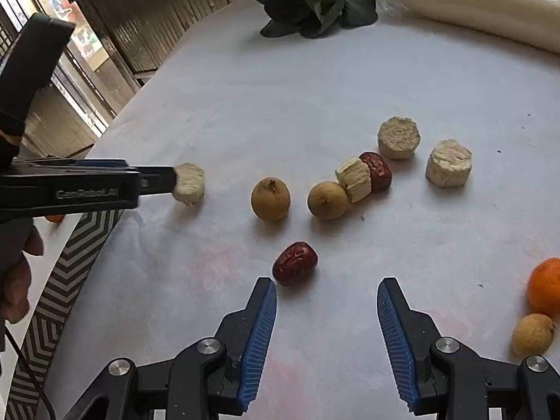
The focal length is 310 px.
how wide would u say the small tan fruit at column 270, row 200 is
Options: 26 millimeters | 14 millimeters
26 millimeters
Let me know the depth of the small orange at column 553, row 283.
Options: 59 millimeters | 121 millimeters | 29 millimeters | 249 millimeters
121 millimeters
